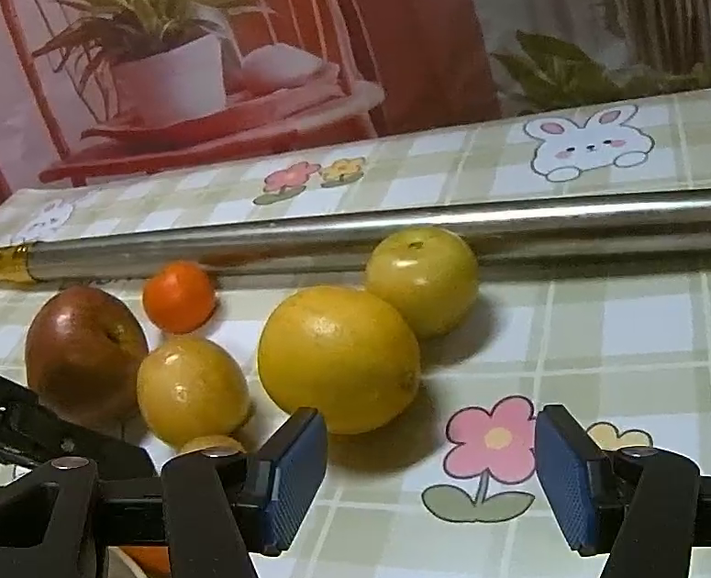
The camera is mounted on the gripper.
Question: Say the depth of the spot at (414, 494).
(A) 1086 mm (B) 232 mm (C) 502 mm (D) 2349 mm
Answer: (B) 232 mm

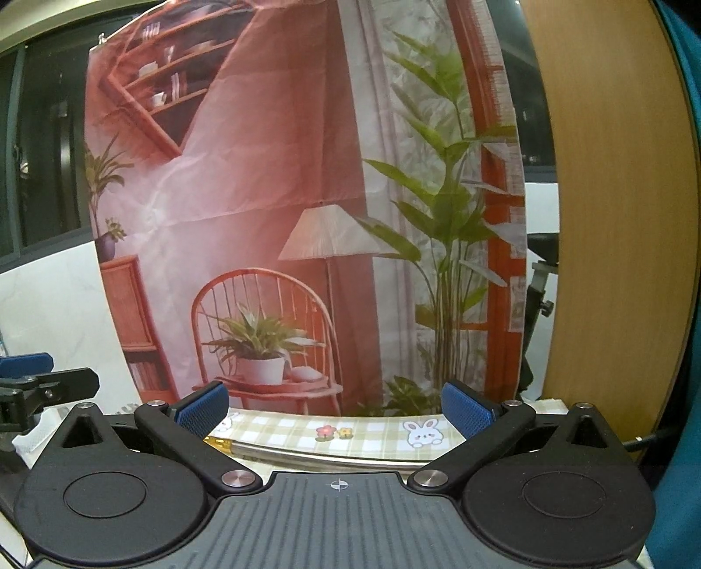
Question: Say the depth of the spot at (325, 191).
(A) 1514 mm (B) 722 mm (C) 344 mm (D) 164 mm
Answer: (B) 722 mm

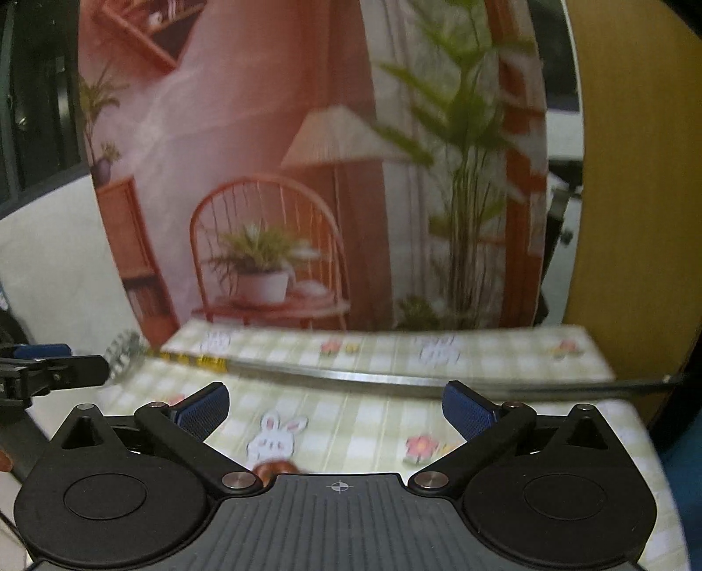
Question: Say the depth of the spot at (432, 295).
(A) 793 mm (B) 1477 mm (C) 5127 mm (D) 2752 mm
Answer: (A) 793 mm

